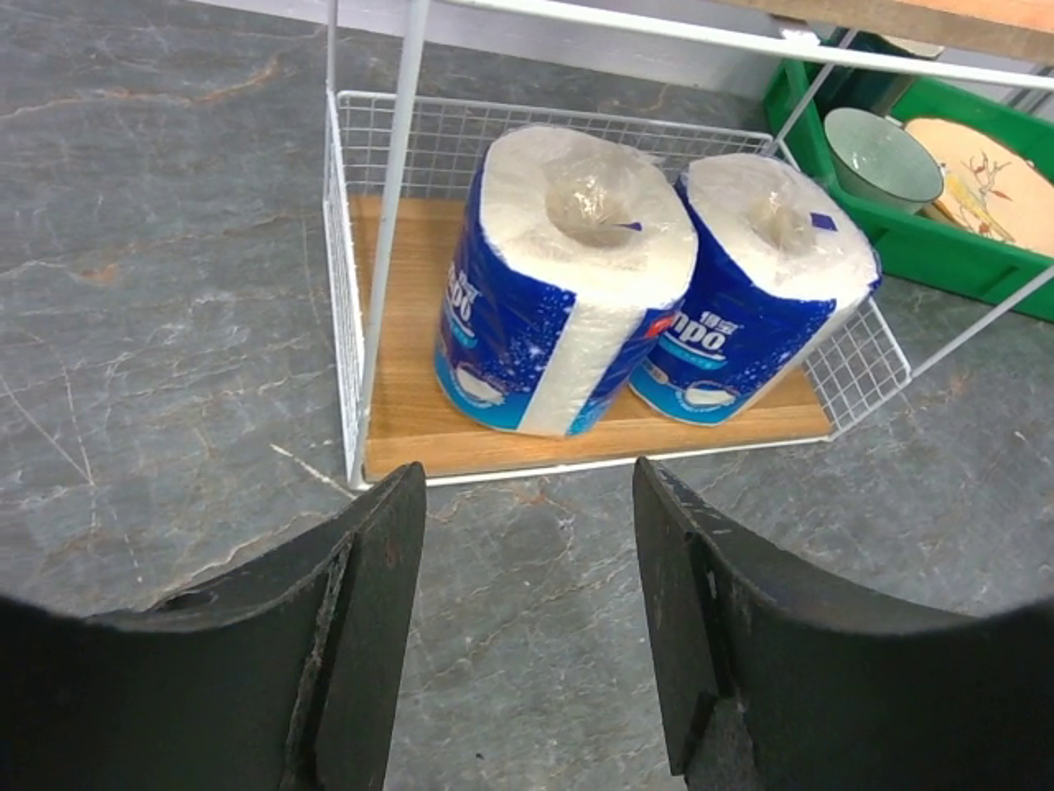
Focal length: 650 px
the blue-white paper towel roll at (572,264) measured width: 3.8in
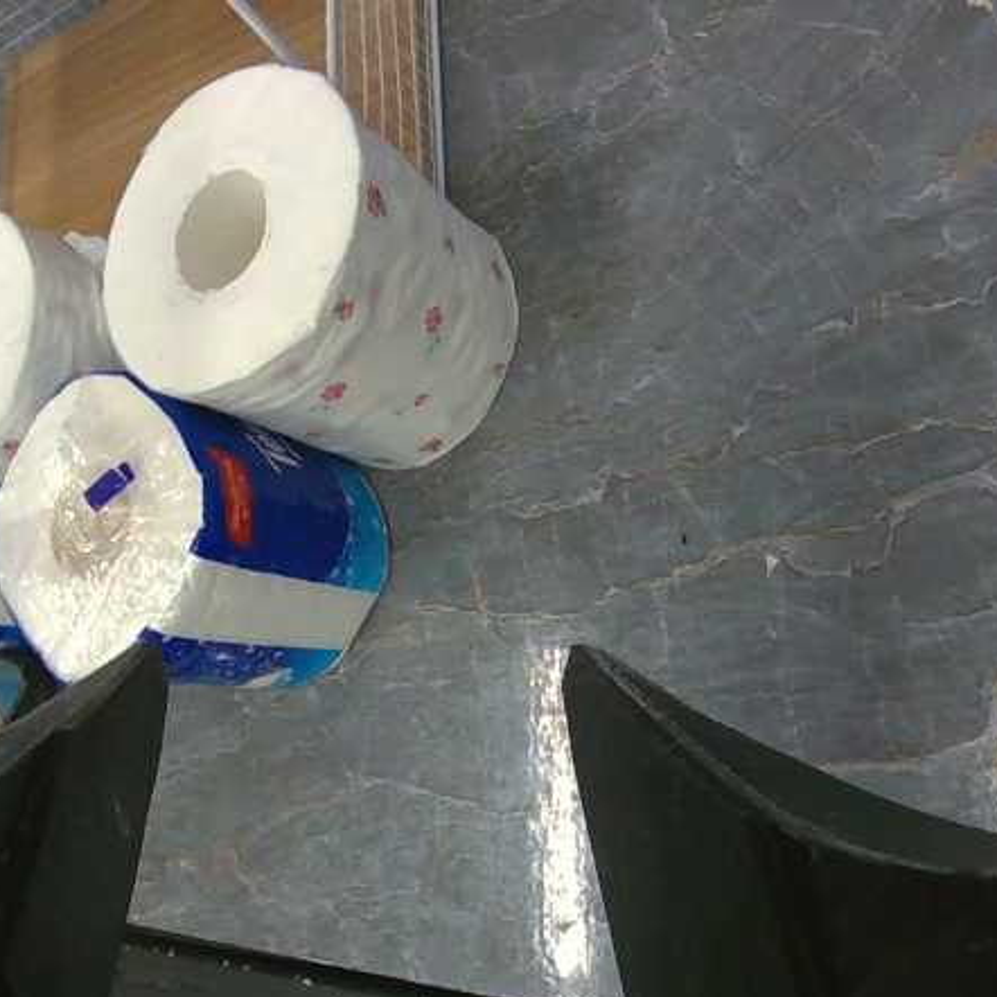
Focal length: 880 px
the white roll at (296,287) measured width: 3.7in
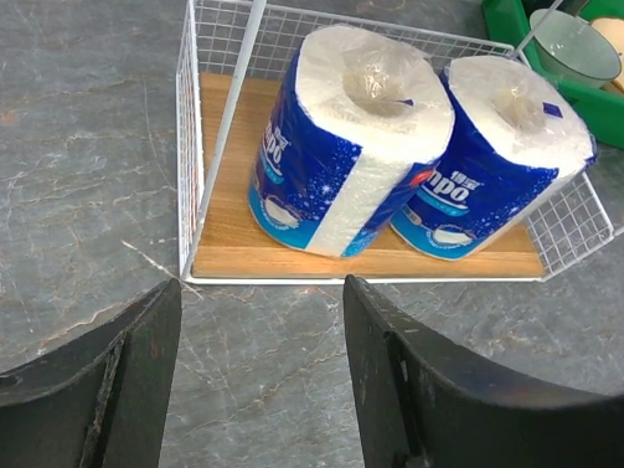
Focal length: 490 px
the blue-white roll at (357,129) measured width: 3.8in
